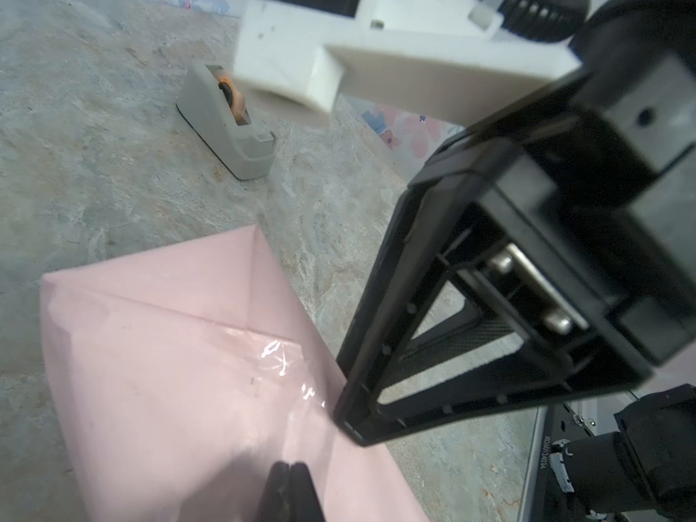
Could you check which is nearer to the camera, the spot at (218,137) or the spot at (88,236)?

spot at (88,236)

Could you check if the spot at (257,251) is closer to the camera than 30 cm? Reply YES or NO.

YES

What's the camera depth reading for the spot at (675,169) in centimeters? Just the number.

7.6

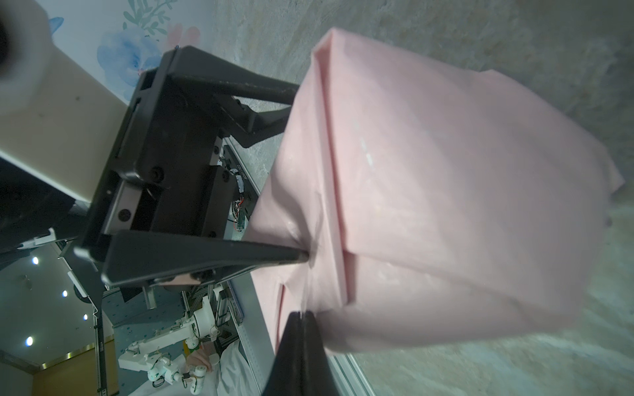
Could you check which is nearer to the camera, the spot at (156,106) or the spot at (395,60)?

spot at (395,60)

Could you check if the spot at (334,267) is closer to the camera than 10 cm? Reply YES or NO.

YES

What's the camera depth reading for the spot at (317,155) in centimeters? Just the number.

6.6

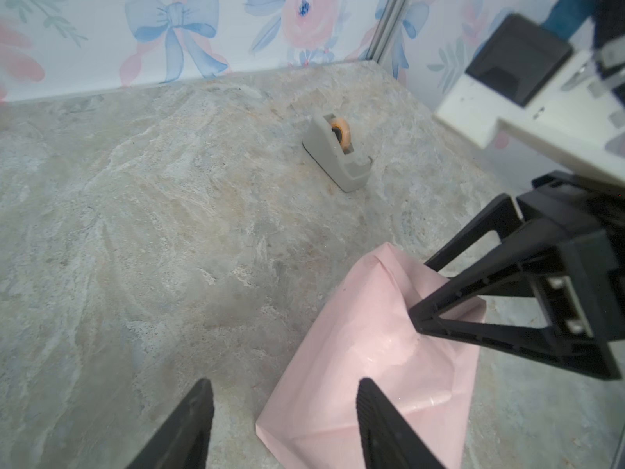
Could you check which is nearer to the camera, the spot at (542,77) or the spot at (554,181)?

spot at (542,77)

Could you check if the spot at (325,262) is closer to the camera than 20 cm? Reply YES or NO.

NO

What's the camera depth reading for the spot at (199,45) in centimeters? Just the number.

44.8

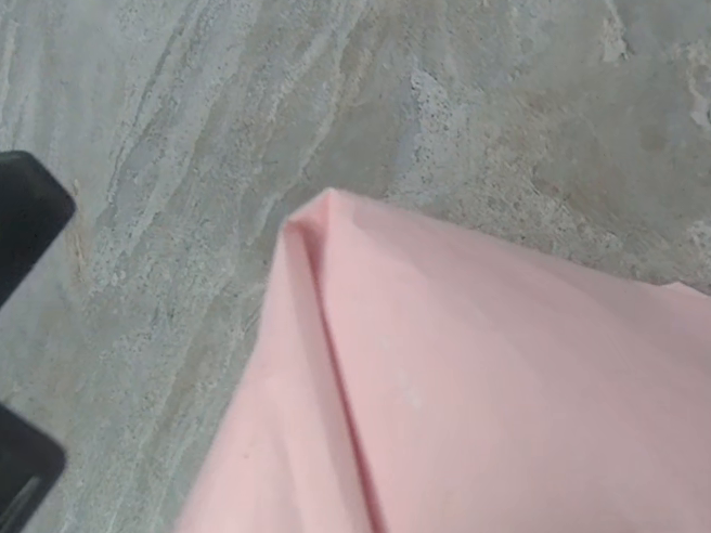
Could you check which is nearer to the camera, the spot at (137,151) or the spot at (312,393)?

spot at (312,393)

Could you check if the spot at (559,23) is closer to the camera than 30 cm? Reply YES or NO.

YES

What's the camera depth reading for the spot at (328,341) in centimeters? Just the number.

10.9

